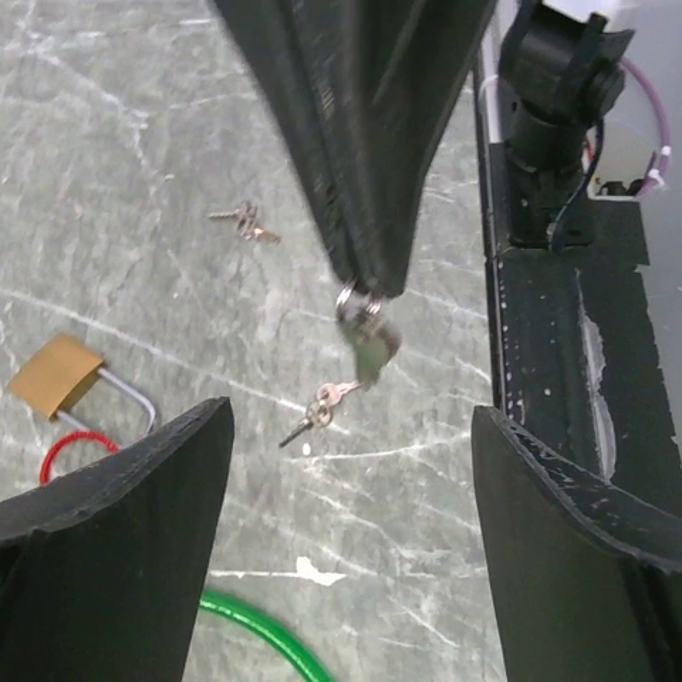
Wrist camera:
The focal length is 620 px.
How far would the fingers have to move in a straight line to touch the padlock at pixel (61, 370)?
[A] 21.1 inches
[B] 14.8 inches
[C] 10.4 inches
B
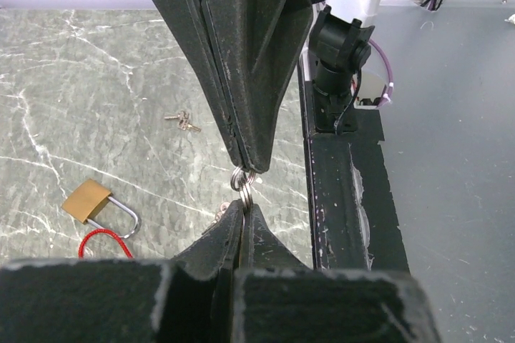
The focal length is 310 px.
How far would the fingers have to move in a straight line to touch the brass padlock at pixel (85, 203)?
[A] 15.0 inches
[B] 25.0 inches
A
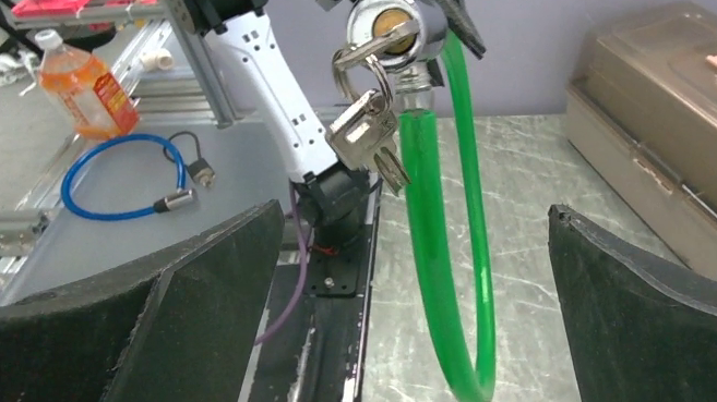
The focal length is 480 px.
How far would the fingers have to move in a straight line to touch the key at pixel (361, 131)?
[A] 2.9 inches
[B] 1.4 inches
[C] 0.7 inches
B
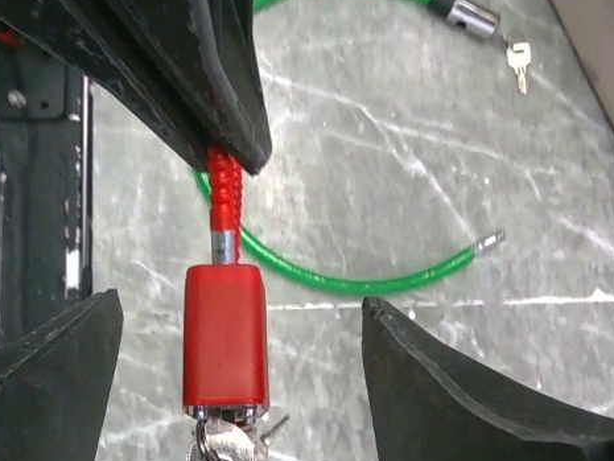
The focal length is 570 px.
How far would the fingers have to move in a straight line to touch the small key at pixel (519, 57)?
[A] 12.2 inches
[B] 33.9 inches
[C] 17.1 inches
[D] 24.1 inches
C
